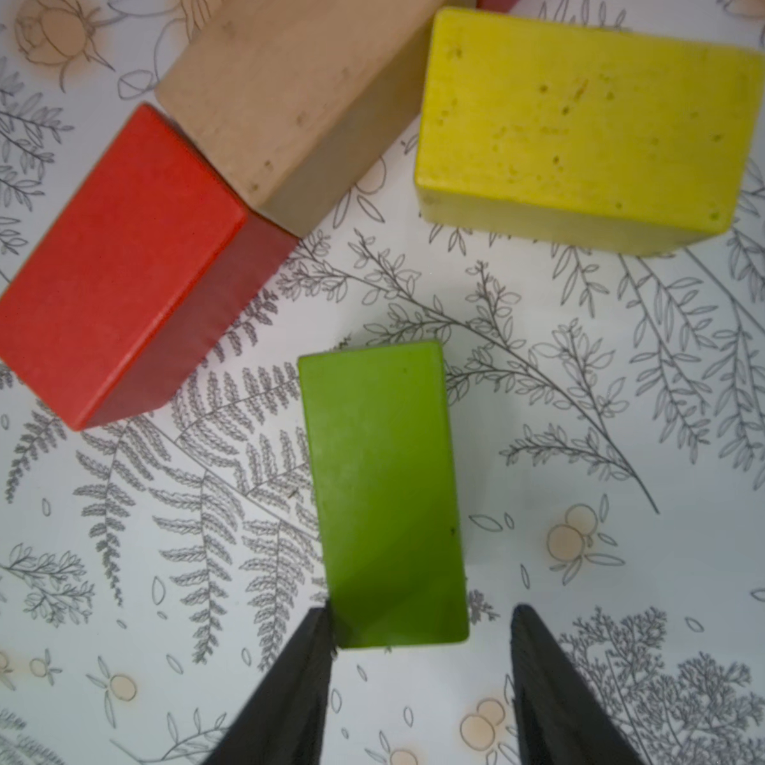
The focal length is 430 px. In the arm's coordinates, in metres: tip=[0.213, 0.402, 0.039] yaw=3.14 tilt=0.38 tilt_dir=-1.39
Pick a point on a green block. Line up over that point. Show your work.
Green block: at (383, 489)
Spot straight below the gripper: (417, 629)
Gap right in the image ~ -0.007 m
Gap up in the image ~ 0.031 m
Image right, in the arm's axes = (cos(yaw), sin(yaw)) = (cos(3.14), sin(3.14)) = (-1.000, 0.002)
Image up, in the arm's axes = (-sin(yaw), cos(yaw)) = (-0.002, -1.000)
Move = gap right * image right + gap up * image up = -0.007 * (-1.000, 0.002) + 0.031 * (-0.002, -1.000) = (0.007, -0.031) m
New position = tip + move = (0.213, 0.402) + (0.007, -0.031) = (0.220, 0.371) m
Length of the move = sqrt(0.007**2 + (-0.031)**2) = 0.032 m
Lined up to begin with (within 0.02 m)? 0.032 >= 0.02, so no
